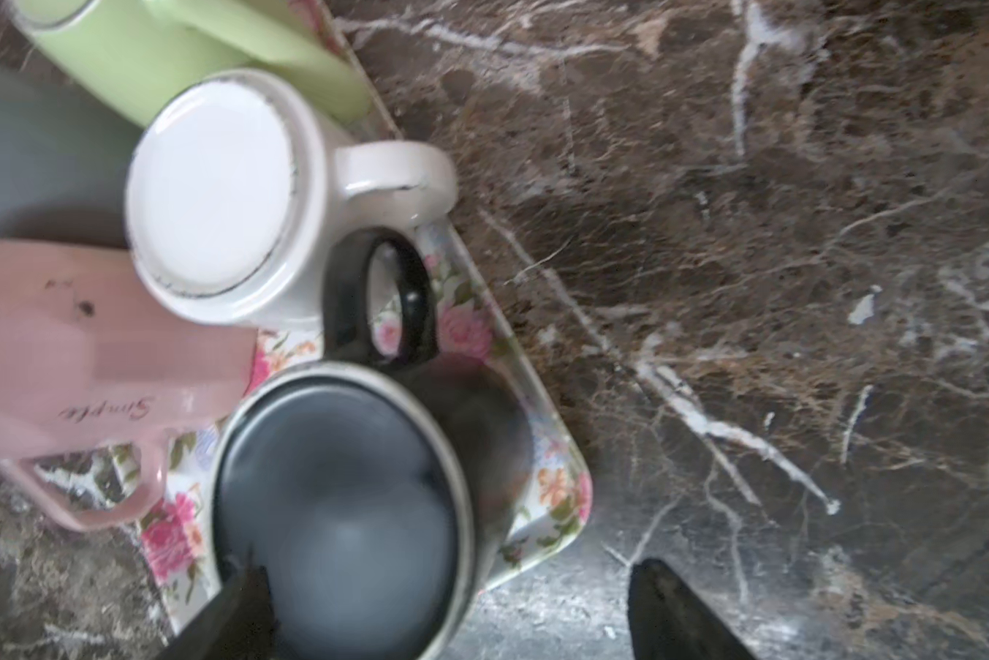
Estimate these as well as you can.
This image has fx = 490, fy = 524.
**Suppose the white mug at (252, 182) was the goal and the gripper had been traveling to the left as the camera sees it. Has it stopped short or overshot?**
stopped short

**To swap the dark mug at (374, 466) and the pink mug at (28, 356), which way should someone at the camera slide the pink mug at (28, 356), left or right?**
right

**If you stood facing the lens, would the pink mug at (28, 356) be on your right compared to the white mug at (252, 182)?**
yes

